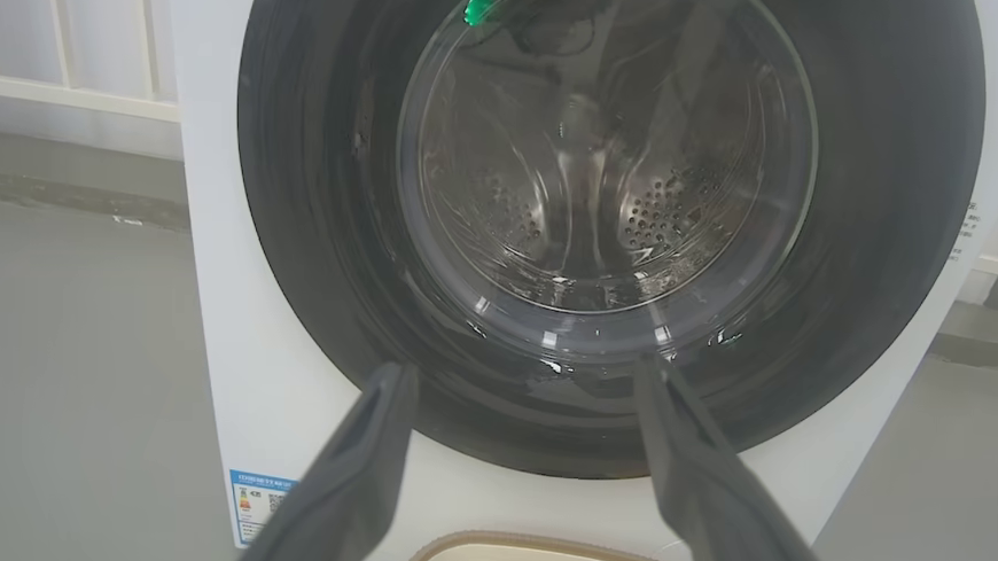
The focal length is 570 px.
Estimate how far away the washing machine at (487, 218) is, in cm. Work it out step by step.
Physical size ≈ 57.0 cm
Endpoints: (192, 218), (991, 218)
Apparent size = 991 - 192 = 799 px
Distance from the camera = focal length * physical size / apparent size = 570 * 57.0 / 799 = 40.7 cm
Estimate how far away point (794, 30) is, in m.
0.343
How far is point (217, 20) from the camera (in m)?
0.343
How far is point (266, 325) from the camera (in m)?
0.443
